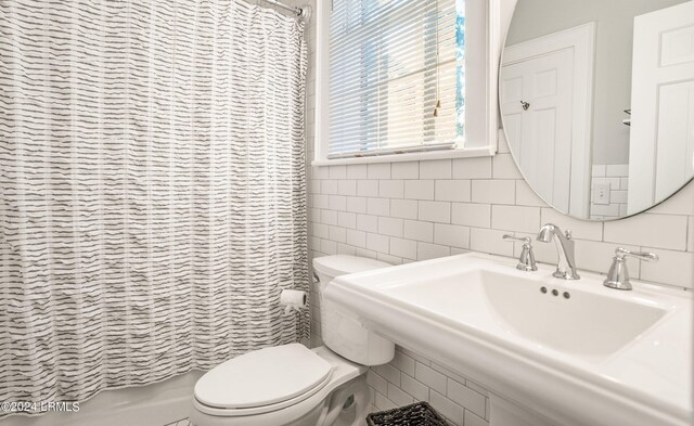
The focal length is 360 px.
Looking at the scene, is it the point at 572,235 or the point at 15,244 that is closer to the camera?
the point at 572,235

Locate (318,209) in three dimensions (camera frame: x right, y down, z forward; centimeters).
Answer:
(-17, -2, 206)

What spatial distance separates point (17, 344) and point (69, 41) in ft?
3.88

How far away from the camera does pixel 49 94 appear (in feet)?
4.52

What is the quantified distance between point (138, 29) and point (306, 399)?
166cm

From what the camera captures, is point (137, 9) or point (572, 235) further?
point (137, 9)

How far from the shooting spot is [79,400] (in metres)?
1.46

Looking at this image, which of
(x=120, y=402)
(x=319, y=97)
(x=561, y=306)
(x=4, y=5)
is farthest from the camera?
(x=319, y=97)

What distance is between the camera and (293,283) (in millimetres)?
2023

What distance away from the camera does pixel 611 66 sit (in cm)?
89

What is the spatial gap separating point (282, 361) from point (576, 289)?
3.54 feet

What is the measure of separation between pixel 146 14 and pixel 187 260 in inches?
43.4

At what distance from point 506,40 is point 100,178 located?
1618 millimetres

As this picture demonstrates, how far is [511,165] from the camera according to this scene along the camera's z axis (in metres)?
1.11

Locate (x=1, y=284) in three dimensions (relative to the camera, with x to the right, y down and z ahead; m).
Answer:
(-1.28, 0.26, 1.31)

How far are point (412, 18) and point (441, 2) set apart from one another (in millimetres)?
160

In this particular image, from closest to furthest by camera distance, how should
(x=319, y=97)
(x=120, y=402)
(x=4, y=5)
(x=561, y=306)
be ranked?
(x=561, y=306) < (x=4, y=5) < (x=120, y=402) < (x=319, y=97)

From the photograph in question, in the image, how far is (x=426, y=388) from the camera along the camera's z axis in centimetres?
140

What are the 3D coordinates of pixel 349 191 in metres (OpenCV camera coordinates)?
(0.01, -0.11, 1.80)

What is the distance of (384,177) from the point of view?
1.59 metres

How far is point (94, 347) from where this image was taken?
1489mm

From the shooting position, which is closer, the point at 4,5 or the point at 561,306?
the point at 561,306

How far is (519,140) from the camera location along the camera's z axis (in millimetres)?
1081
